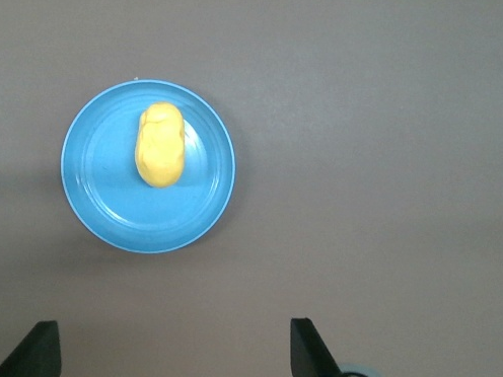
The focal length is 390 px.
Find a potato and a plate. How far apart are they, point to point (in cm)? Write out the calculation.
Potato: at (159, 145), depth ≈ 41.6 cm
Plate: at (102, 194), depth ≈ 46.3 cm
Gap in the image plane ≈ 8.9 cm
Depth gap = 46.3 - 41.6 = 4.7 cm
Distance = √(gap in the image plane² + depth gap²) = √(8.9² + 4.7²) = 10.1 cm
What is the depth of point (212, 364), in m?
0.497
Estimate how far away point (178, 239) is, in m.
0.460
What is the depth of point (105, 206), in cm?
46.5
